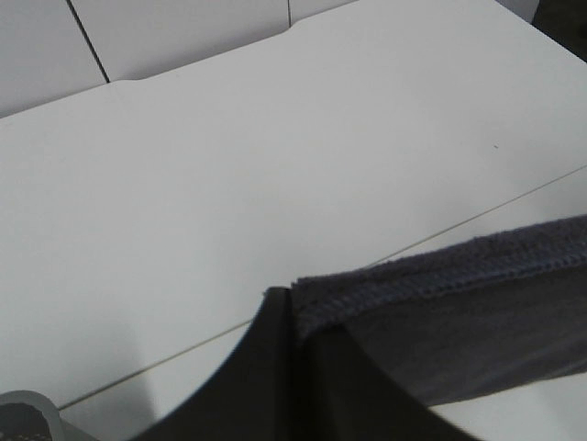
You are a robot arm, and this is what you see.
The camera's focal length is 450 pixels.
Prompt: is pixel (250,399) closer than 40 mm to the camera
(A) No (B) Yes
Response: A

Prompt: Tell me the distance from the viewpoint to pixel (124,222).
(A) 185 mm (B) 363 mm (C) 712 mm (D) 1397 mm
Response: C

Prompt: Tell me if pixel (220,398) is farther away than pixel (446,112).
(A) No (B) Yes
Response: A

Prompt: Is pixel (311,186) in front of pixel (437,58), as seen from the camera?
(A) Yes (B) No
Response: A

Prompt: Give me the range from the camera to pixel (415,167).
(A) 1184 mm (B) 3101 mm (C) 732 mm (D) 1916 mm
Response: C

Prompt: How far do you reckon pixel (311,186) is from pixel (437,58)?
(A) 790 mm (B) 3066 mm (C) 1556 mm (D) 401 mm
Response: D

Prompt: What is the direct line distance between pixel (415,167) and pixel (250,399)?
(A) 378 mm (B) 2399 mm (C) 1295 mm (D) 699 mm
Response: D

